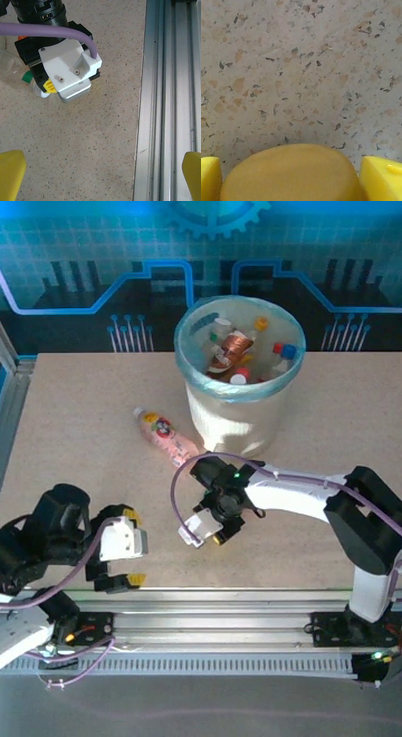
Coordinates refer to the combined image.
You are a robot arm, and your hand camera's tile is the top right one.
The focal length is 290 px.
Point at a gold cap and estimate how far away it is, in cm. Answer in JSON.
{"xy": [288, 197], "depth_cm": 7.0}
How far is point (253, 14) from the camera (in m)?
0.095
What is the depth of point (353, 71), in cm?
10.7
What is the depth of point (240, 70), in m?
0.098
